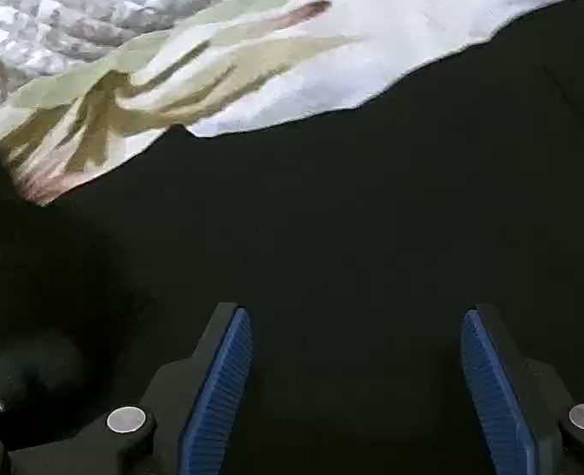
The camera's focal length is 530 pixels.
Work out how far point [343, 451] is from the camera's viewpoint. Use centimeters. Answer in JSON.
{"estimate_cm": 13.9}

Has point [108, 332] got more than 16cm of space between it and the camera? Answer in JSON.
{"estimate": true}

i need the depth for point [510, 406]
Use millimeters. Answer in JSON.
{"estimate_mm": 81}

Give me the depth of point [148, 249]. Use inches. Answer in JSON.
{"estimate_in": 9.5}

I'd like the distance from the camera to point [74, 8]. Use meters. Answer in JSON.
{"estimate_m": 0.524}

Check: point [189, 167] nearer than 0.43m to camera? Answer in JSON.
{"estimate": true}

